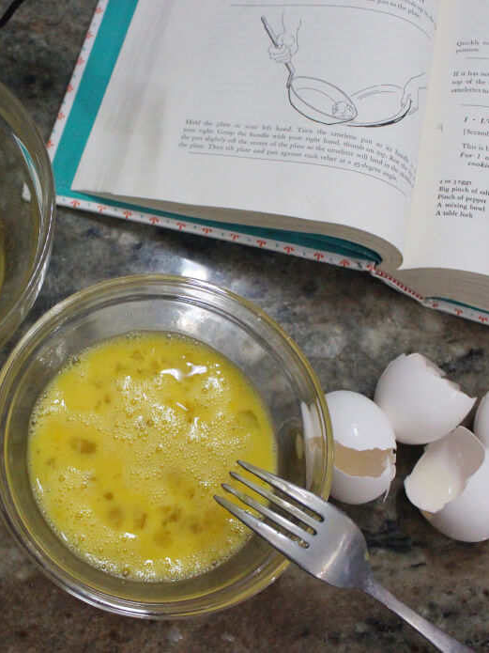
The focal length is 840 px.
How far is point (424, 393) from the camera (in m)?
0.421
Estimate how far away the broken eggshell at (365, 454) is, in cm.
40.9
